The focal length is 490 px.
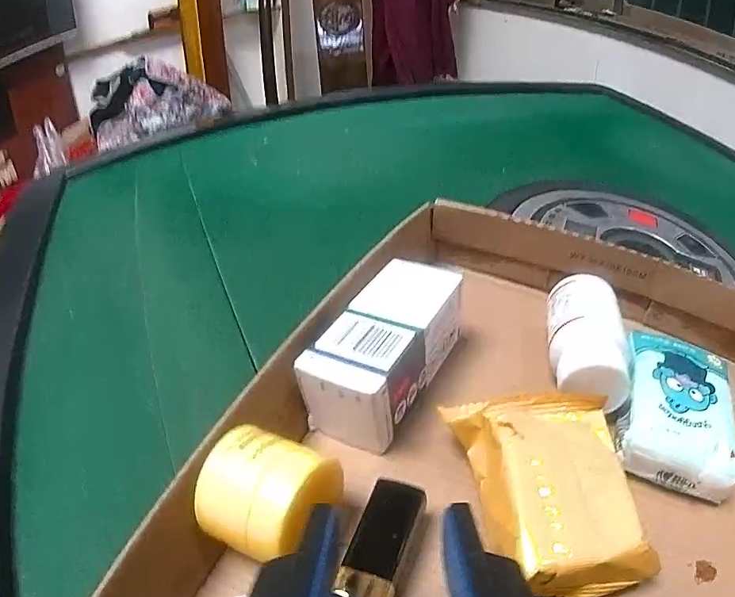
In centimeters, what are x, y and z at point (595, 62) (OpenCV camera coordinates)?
(74.7, -84.6, 139.8)

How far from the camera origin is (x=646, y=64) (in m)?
1.220

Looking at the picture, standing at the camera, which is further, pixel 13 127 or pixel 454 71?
pixel 13 127

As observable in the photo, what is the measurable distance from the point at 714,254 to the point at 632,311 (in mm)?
151

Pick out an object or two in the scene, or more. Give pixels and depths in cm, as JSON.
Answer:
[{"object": "green table", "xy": [314, 190], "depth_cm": 37.7}, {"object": "maroon cloth", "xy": [413, 16], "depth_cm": 107.8}, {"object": "round hub", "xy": [631, 226], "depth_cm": 33.2}, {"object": "wooden chair", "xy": [342, 28], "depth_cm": 112.1}]

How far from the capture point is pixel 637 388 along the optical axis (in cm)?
16.9

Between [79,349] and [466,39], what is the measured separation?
2.178 m

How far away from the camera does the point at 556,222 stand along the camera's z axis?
1.085 feet

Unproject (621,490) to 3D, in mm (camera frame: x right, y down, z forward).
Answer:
(81, 58, 131)

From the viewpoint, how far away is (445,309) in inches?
7.72

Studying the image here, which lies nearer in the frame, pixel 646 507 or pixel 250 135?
pixel 646 507

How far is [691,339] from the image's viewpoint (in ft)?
0.733

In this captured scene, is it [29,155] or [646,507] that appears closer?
[646,507]

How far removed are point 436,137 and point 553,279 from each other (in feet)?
0.886

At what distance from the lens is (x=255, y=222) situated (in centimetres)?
33.9

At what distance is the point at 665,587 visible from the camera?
0.124 meters

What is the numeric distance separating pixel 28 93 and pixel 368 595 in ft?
7.176

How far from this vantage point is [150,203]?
1.267ft
